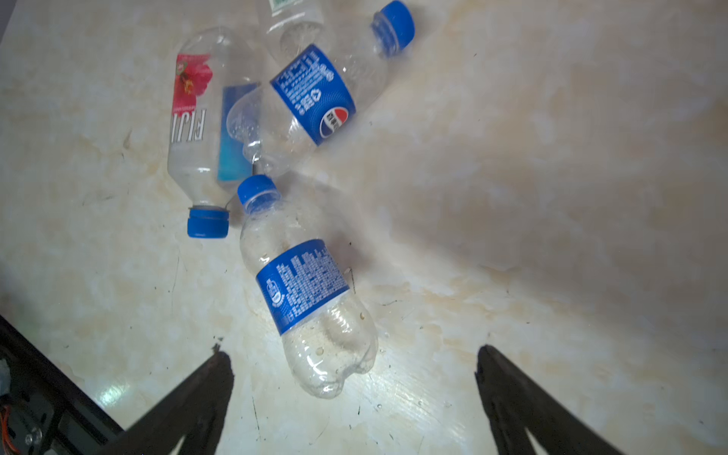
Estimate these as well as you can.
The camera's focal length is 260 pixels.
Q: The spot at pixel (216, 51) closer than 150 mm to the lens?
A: Nope
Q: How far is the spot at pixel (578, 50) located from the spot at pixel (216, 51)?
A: 281 mm
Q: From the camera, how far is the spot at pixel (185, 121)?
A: 203 mm
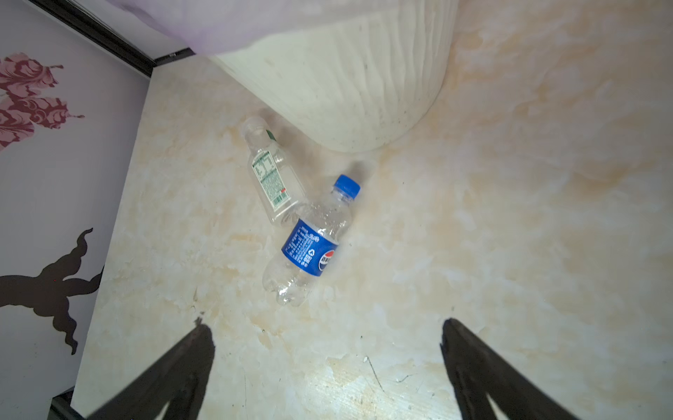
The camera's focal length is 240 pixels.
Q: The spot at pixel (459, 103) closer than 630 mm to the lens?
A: Yep
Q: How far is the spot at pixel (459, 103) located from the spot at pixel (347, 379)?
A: 329 mm
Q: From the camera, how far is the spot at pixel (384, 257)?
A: 281 mm
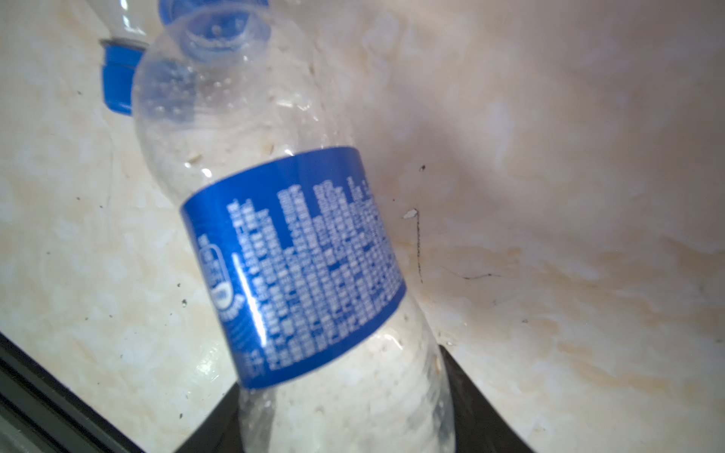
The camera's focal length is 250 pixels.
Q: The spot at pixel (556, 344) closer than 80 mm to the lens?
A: Nope
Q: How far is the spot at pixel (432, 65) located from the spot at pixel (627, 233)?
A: 107 mm
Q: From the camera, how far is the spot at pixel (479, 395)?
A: 68 mm
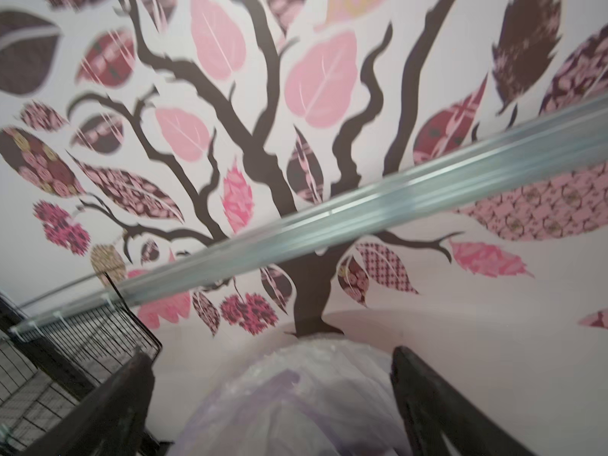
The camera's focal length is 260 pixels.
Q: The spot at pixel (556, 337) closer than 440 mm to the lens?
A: Yep
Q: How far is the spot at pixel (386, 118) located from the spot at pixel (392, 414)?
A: 271 mm
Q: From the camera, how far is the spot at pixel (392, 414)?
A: 284 mm
